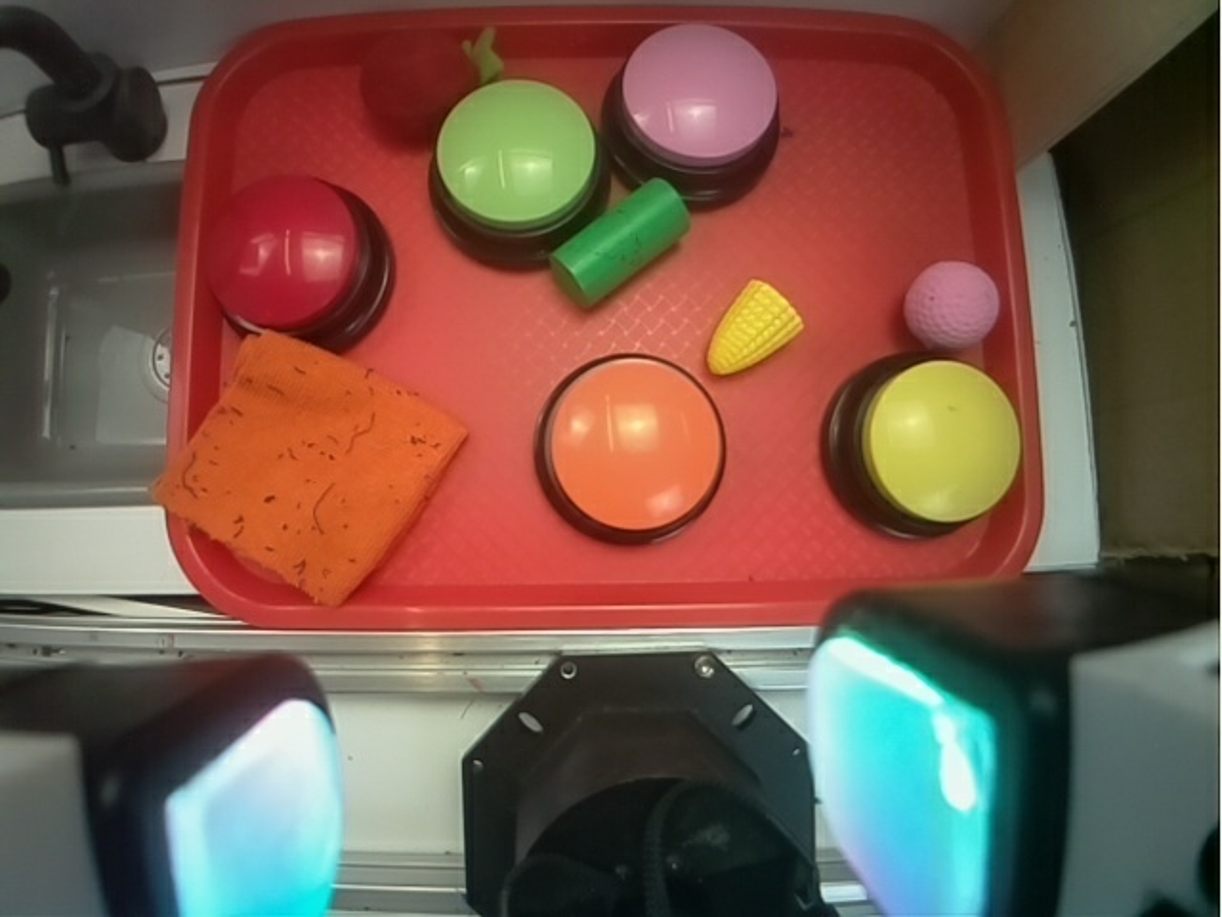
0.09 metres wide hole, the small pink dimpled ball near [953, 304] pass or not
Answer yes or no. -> yes
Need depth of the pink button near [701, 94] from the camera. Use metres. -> about 0.276 metres
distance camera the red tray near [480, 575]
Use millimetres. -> about 307 millimetres
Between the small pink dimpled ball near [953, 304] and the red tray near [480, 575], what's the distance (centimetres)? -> about 25.2 centimetres
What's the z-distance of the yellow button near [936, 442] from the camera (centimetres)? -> about 26.8 centimetres
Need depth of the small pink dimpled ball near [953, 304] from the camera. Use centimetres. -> about 27.3 centimetres
